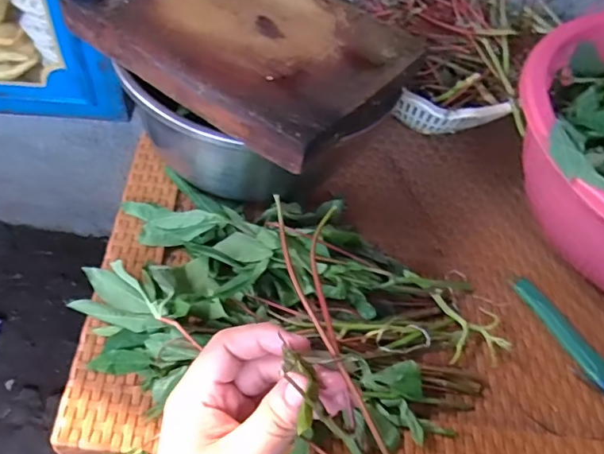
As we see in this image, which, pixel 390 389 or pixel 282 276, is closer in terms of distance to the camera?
pixel 390 389

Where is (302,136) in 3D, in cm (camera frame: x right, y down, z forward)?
(-0.3, -7.1, 43.4)

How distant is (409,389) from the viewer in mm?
457

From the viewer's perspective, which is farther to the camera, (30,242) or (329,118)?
(30,242)

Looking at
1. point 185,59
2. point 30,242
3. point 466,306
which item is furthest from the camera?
point 30,242

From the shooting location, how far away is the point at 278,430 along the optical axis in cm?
25.1

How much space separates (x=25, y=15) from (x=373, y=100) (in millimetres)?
455

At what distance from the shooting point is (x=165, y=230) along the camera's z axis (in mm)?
543

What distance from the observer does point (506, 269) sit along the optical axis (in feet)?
1.986

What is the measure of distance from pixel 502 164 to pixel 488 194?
0.061 m

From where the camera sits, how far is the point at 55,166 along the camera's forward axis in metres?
1.209

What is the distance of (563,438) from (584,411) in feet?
0.158

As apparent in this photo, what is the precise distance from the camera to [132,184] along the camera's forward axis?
23.10 inches

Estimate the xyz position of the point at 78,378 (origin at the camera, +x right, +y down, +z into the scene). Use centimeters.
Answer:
(-20.3, 13.7, 43.0)

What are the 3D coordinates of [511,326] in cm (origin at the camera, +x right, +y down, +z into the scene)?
(21.2, 10.5, 55.2)

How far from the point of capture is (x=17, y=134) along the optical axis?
112.6 centimetres

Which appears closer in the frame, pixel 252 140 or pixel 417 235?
pixel 252 140

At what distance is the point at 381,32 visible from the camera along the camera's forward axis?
567 mm

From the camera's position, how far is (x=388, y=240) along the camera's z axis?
60.4 centimetres

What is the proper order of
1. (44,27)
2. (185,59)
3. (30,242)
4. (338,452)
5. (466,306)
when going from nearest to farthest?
1. (338,452)
2. (185,59)
3. (466,306)
4. (44,27)
5. (30,242)

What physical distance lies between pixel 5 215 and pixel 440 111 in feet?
3.938

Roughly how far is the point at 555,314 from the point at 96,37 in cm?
54.0

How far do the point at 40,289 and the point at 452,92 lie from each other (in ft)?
3.636
